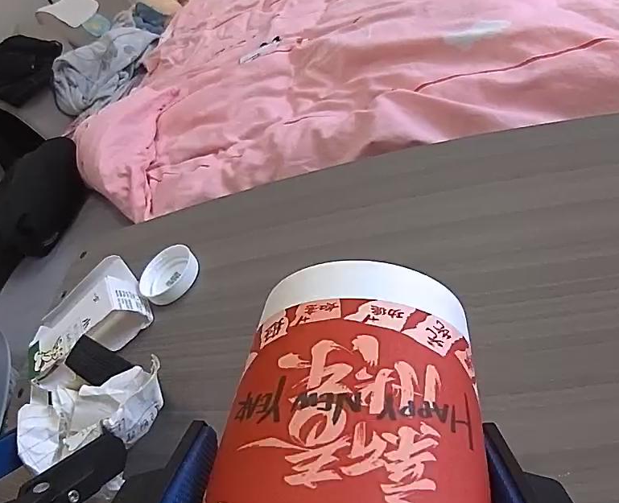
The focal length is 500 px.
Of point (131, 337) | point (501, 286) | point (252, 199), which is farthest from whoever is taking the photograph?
point (252, 199)

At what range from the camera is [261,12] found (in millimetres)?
1091

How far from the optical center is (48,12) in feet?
5.42

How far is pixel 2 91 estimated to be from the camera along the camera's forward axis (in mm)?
1372

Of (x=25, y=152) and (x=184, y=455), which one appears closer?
(x=184, y=455)

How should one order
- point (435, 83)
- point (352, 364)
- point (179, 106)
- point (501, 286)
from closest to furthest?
point (352, 364), point (501, 286), point (435, 83), point (179, 106)

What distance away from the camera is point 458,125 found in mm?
437

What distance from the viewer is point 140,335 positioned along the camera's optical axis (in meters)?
0.28

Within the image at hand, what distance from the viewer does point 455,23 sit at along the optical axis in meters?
0.54

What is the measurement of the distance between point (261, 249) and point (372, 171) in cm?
7.9

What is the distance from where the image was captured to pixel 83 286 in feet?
0.99

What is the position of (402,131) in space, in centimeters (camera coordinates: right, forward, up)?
(8.6, 45.5, 11.5)

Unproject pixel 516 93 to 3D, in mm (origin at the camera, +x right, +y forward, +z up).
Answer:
(191, 423, 154)

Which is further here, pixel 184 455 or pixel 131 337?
pixel 131 337

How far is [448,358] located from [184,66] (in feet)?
3.73

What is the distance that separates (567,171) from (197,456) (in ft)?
0.70

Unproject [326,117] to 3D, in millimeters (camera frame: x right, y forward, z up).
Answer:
(18, 544, 152)

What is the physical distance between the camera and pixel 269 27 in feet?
2.93

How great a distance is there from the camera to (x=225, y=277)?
282 mm

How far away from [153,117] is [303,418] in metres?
0.83

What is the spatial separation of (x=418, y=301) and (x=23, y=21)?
2.15 meters

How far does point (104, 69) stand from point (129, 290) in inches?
60.02
